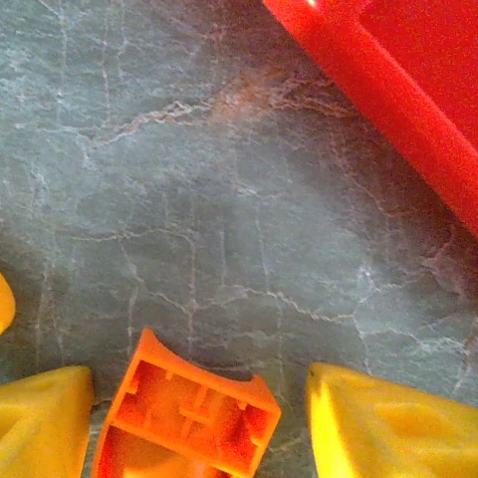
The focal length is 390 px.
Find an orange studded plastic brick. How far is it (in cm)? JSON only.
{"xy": [181, 420], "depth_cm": 8.6}
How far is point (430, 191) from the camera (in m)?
0.097
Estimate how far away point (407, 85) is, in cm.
6.1
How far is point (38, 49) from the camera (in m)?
0.090
